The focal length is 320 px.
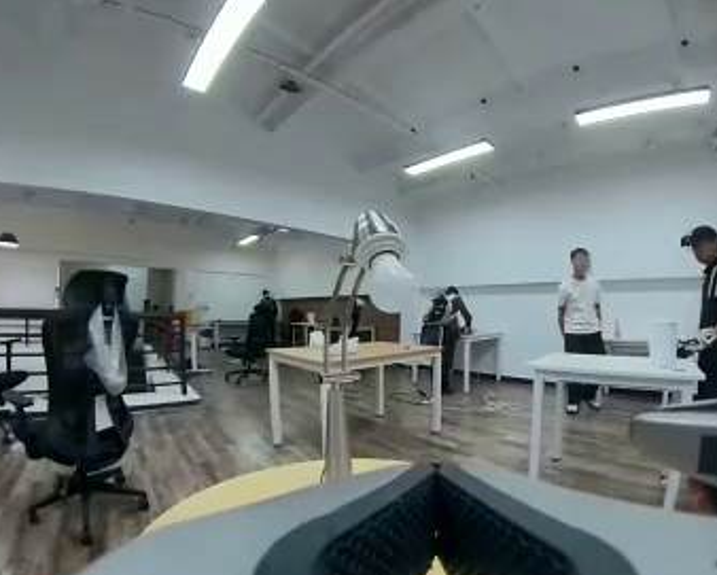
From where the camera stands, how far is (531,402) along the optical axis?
3149 mm

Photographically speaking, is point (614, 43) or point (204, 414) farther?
point (204, 414)

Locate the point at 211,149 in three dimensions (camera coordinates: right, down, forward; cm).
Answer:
(-176.3, -159.9, 359.8)

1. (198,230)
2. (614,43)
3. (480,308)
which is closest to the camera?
(614,43)

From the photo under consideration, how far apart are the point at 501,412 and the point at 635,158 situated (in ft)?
11.32

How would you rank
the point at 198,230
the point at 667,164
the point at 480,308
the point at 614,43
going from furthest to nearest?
1. the point at 198,230
2. the point at 480,308
3. the point at 667,164
4. the point at 614,43

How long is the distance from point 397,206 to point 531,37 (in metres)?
3.36

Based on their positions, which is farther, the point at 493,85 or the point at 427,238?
the point at 427,238

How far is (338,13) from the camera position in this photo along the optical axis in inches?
94.01

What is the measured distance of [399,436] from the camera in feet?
8.19

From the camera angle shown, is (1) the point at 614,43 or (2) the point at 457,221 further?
(2) the point at 457,221

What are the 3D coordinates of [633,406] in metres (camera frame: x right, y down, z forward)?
(2.890, 1.288, 2.497)

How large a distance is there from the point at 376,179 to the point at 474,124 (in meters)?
1.92

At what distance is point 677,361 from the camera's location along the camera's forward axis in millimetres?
1147

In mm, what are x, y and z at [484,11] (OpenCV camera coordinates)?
(899, -2280, 2021)

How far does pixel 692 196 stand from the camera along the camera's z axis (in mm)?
2314

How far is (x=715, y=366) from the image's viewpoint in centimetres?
113.9

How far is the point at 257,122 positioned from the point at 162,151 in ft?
3.95

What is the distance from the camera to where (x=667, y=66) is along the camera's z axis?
174.3 centimetres

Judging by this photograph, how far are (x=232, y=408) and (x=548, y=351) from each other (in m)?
3.87

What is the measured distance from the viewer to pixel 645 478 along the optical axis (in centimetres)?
125.3

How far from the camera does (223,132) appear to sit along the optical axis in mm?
3674

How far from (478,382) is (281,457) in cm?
304.6
